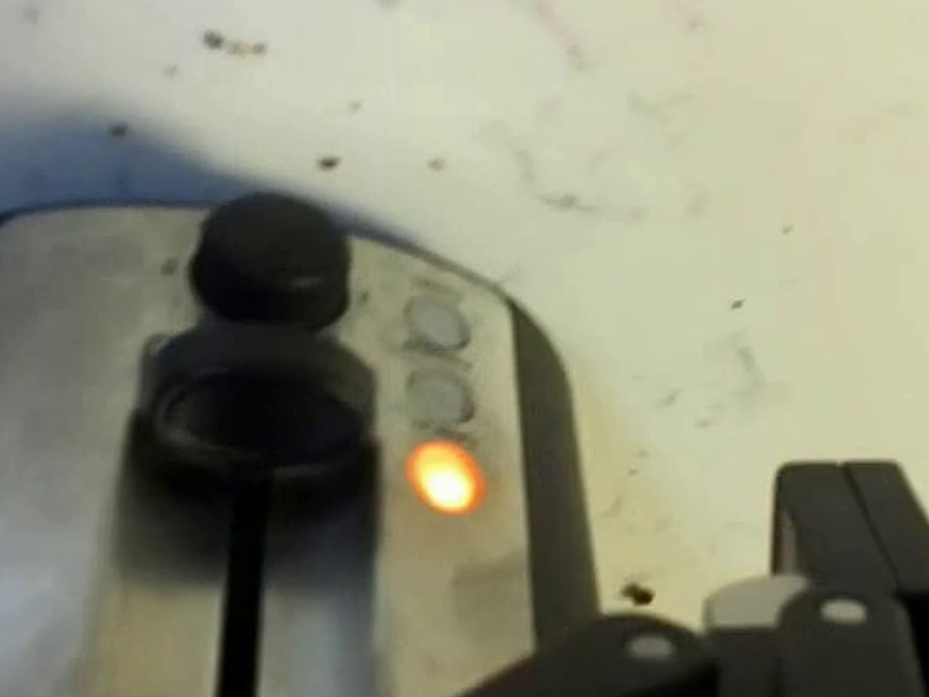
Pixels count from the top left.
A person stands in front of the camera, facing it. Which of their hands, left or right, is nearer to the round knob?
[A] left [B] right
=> B
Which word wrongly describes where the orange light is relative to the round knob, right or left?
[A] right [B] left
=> B
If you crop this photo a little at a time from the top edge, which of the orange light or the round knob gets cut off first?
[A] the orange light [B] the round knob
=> B
